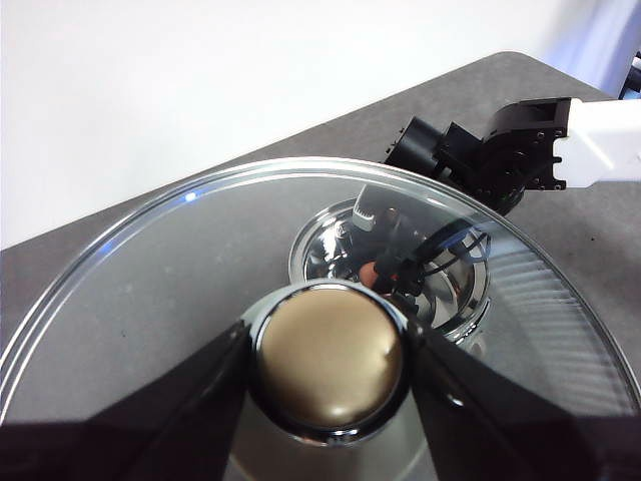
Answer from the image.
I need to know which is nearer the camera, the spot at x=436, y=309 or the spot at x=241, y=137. The spot at x=436, y=309.
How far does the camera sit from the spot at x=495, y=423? 78 millimeters.
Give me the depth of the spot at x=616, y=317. 620 millimeters.
